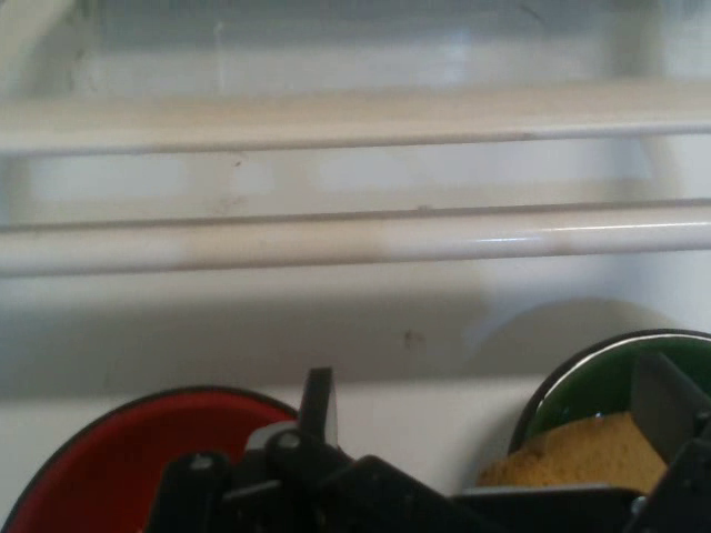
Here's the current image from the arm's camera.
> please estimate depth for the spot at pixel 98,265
25 cm, roughly.
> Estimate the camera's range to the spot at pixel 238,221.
26 cm or so.
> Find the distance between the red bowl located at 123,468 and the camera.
I'd estimate 30 cm.
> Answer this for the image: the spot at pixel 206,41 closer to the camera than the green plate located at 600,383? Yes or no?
no
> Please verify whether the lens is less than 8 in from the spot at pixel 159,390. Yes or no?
no
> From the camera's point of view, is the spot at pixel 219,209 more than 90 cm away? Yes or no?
no
